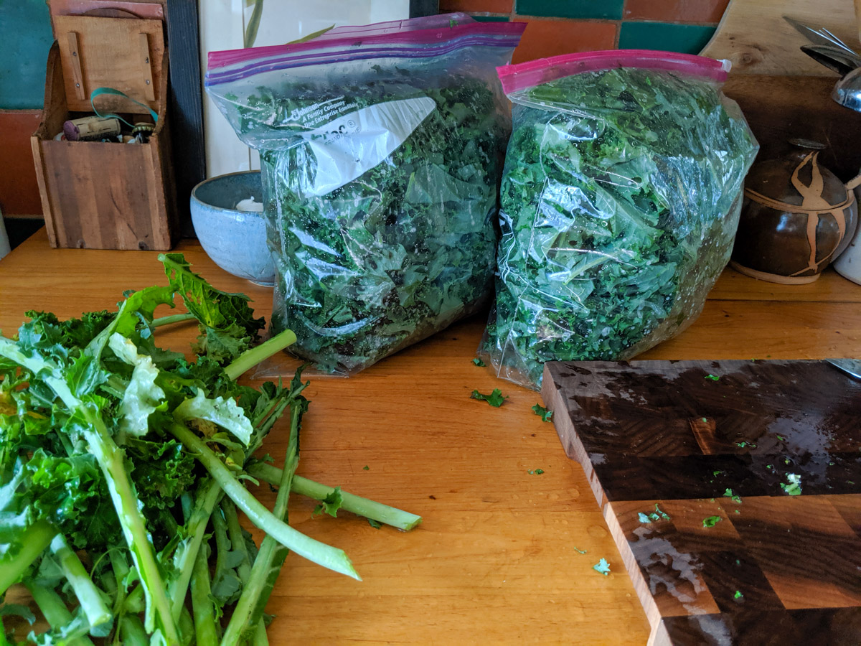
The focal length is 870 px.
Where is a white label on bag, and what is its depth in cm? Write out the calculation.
Location: (362, 139)
Endpoints: (306, 189), (430, 98)
Apparent span = sqrt((430 - 306)^2 + (189 - 98)^2) = 154 px
Physical span: about 11.0 cm
Distance = focal length * physical span / apparent span = 870 * 11.0 / 154 = 62.1 cm
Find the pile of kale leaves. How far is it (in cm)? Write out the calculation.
Location: (611, 215)
Endpoints: (524, 383), (684, 78)
Apparent span = sqrt((684 - 524)^2 + (383 - 78)^2) = 344 px
Physical span: about 26.0 cm
Distance = focal length * physical span / apparent span = 870 * 26.0 / 344 = 65.8 cm
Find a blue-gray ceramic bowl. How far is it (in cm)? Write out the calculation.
Location: (232, 225)
Endpoints: (214, 177), (258, 284)
Apparent span = sqrt((258 - 214)^2 + (284 - 177)^2) = 116 px
Physical span: about 10.0 cm
Distance = focal length * physical span / apparent span = 870 * 10.0 / 116 = 75.0 cm
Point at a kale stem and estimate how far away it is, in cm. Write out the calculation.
Location: (261, 511)
Endpoints: (168, 428), (359, 578)
Apparent span = sqrt((359 - 168)^2 + (578 - 428)^2) = 243 px
Physical span: about 14.2 cm
Distance = focal length * physical span / apparent span = 870 * 14.2 / 243 = 50.8 cm
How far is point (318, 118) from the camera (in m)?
0.618
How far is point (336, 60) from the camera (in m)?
0.643
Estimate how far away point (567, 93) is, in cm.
63.6
